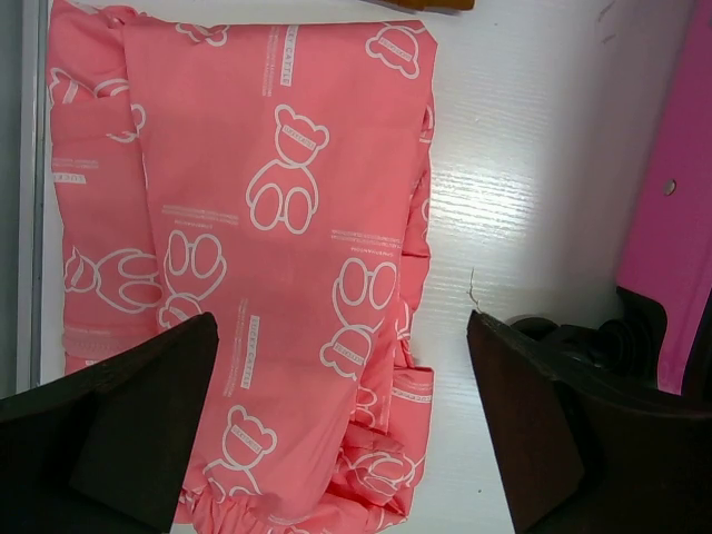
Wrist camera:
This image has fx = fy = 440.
Query: How much distance separates the camera from pixel (x=635, y=136)? [meters] Number only.
Result: 0.299
Query: How much distance separates the camera from pixel (x=191, y=19)? [meters] Number only.
Result: 0.272
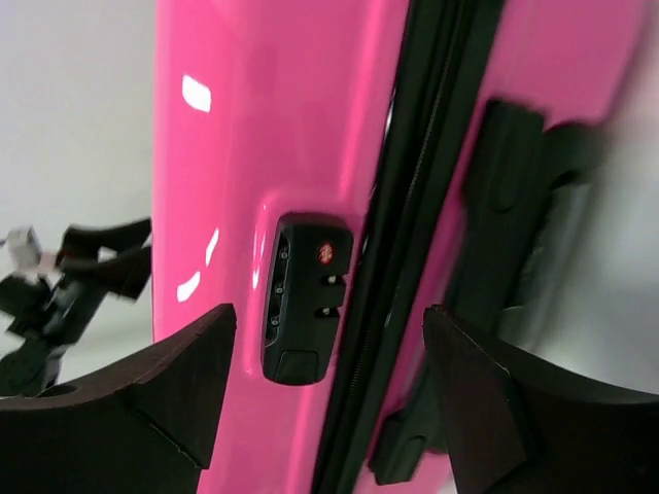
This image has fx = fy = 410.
Query: How much distance separates the camera from pixel (x=475, y=157)? [meters] Number only.
Result: 0.168
Query: How much distance separates the camera from pixel (x=518, y=125)? [meters] Number only.
Result: 0.160
